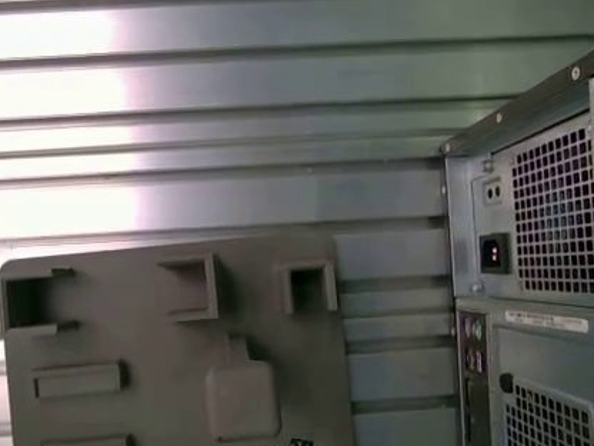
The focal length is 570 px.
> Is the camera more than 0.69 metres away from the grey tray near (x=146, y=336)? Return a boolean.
false
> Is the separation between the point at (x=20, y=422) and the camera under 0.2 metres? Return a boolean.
false
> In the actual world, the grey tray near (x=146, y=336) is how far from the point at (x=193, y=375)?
Around 0.039 metres.
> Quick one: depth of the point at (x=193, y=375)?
It's about 0.353 metres away.
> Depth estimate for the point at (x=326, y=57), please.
The point at (x=326, y=57) sits about 0.389 metres away.
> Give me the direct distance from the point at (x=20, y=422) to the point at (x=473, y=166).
0.331 metres
